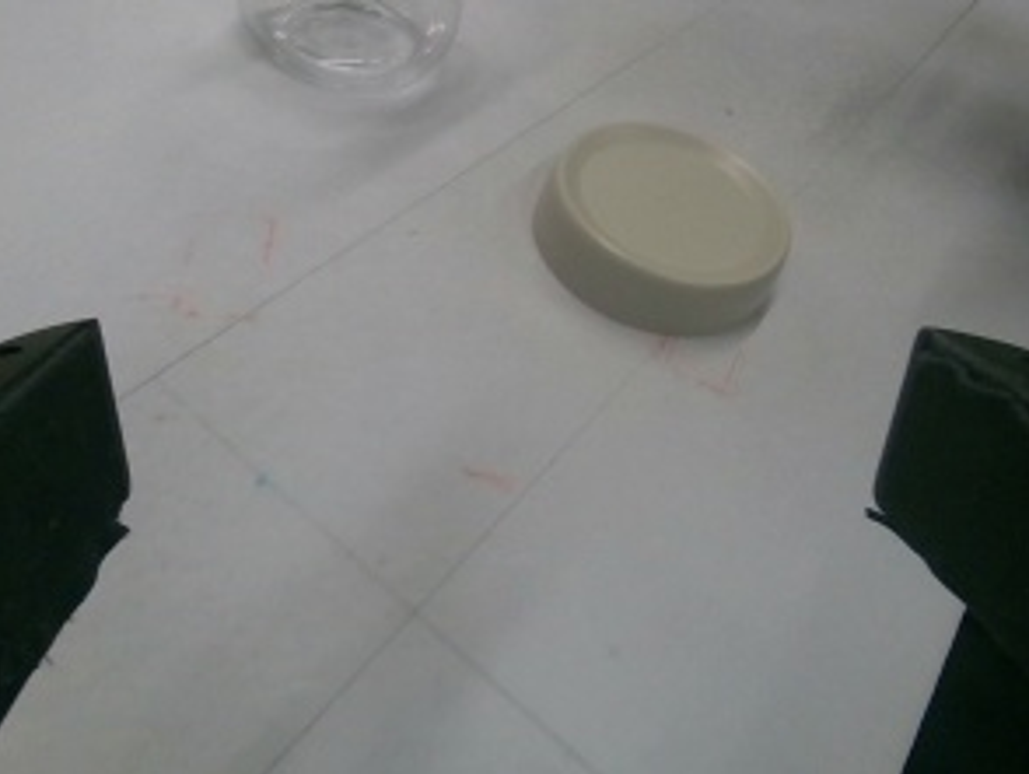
Operator: Printing this photo line by line beginning at the top, would the jar start printing later than the lid?
Robot: no
Operator: If the lid tows the jar behind it, which way is the pair heading in the image, left or right?
Robot: right
Operator: If a person looks straight into the lens, is the jar on their right side relative to the lid?
Robot: yes
